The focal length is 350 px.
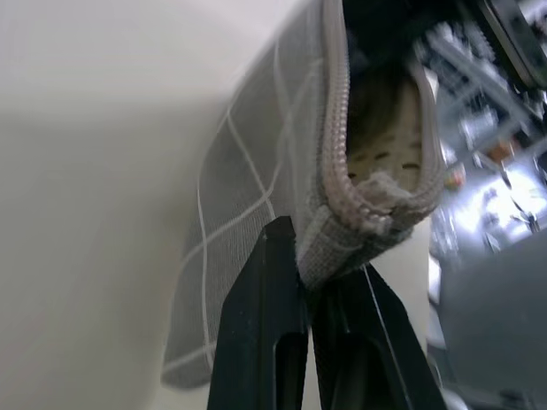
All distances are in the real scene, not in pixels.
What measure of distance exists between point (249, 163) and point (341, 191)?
0.293ft

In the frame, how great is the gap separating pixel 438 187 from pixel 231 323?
0.150ft

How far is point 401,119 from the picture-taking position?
0.088 metres

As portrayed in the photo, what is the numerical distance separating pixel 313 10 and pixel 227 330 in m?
0.091

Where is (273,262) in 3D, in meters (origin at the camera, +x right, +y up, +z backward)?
(0.000, -0.011, -0.067)

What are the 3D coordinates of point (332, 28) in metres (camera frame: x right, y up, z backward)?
(0.015, 0.045, -0.089)

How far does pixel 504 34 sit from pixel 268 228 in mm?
120

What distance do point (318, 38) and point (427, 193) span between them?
5.6cm

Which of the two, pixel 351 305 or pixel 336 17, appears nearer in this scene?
pixel 351 305

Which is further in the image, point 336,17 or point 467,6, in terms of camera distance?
point 467,6

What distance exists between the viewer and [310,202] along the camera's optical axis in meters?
0.063

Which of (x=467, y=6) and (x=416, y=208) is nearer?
(x=416, y=208)

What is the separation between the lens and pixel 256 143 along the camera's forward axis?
139mm

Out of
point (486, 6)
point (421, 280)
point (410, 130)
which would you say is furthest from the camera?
point (421, 280)

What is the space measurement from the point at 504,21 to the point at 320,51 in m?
0.084

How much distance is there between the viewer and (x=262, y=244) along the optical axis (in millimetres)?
72

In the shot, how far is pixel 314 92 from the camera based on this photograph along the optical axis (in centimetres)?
8.5

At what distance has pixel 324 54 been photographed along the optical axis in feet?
0.291

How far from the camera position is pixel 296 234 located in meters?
0.073

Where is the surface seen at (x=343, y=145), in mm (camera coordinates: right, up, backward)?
(13, 11, -65)

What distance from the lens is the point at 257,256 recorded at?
7.0 centimetres

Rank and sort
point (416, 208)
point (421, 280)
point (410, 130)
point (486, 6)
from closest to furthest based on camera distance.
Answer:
point (416, 208) < point (410, 130) < point (486, 6) < point (421, 280)

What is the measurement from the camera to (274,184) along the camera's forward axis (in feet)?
0.387
